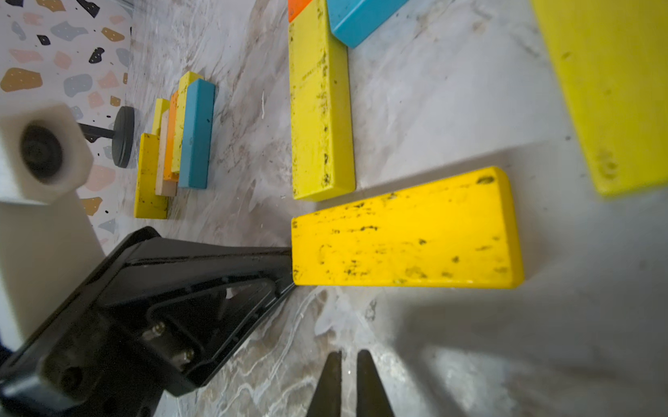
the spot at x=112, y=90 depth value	0.68 m
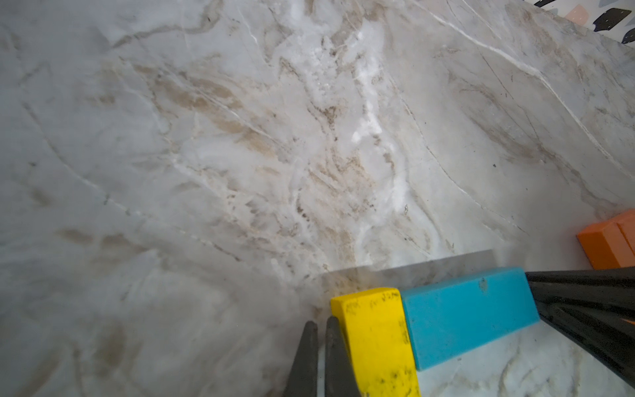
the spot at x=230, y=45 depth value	0.13 m
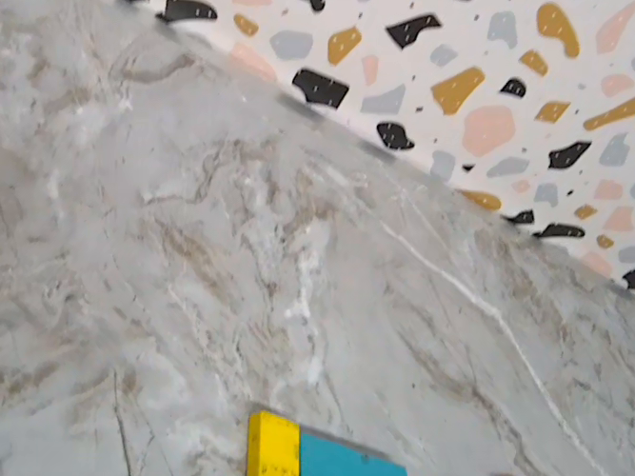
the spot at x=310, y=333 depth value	0.48 m
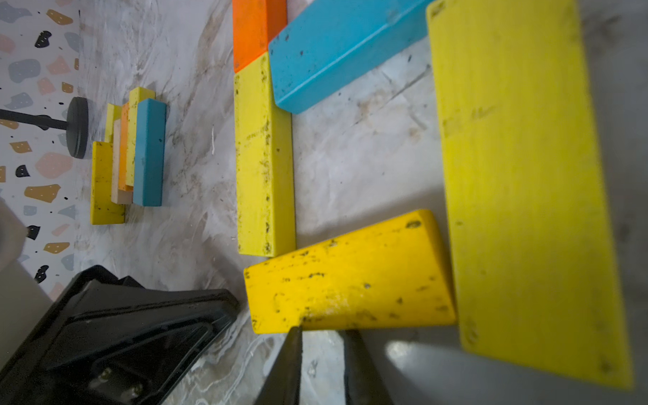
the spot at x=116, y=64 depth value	0.34 m
